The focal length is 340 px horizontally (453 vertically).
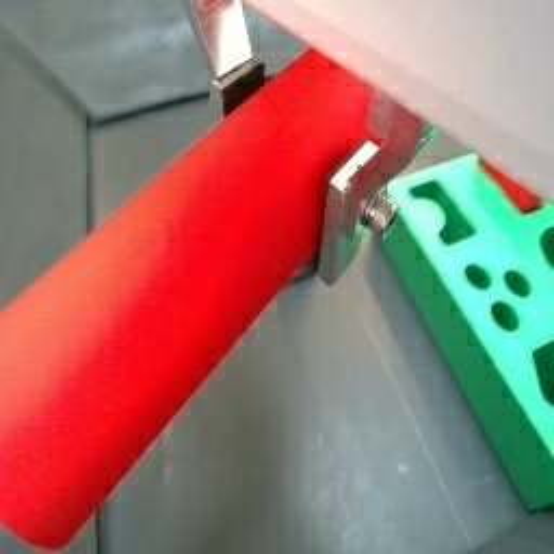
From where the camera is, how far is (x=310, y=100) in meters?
0.132

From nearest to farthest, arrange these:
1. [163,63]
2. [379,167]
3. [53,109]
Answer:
[379,167]
[53,109]
[163,63]

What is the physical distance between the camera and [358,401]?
0.287 metres

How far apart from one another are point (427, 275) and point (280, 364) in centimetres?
14.5

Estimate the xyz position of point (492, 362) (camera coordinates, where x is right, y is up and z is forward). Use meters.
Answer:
(0.166, -0.048, 0.250)

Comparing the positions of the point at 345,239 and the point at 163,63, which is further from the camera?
the point at 163,63

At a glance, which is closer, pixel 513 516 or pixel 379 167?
pixel 379 167

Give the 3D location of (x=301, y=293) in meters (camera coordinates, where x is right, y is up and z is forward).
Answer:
(0.031, -0.012, 0.340)

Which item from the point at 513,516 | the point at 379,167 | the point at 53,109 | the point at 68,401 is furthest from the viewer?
the point at 53,109

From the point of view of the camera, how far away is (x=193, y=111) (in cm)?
49.0

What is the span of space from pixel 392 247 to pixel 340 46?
29.5 centimetres

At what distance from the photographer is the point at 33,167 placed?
0.365 m

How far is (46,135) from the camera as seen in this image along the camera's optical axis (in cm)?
40.6

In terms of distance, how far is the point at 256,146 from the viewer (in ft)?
0.394

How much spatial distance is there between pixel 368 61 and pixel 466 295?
253 mm

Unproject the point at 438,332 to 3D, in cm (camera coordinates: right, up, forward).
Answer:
(15.1, -3.8, 30.4)

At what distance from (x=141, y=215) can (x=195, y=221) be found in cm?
1.8

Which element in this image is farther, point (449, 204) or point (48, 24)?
point (48, 24)

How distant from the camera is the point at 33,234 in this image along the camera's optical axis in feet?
1.056

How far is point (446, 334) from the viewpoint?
0.959 feet

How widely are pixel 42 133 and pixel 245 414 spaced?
1.166 feet

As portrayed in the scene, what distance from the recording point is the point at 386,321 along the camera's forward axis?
32.4 centimetres
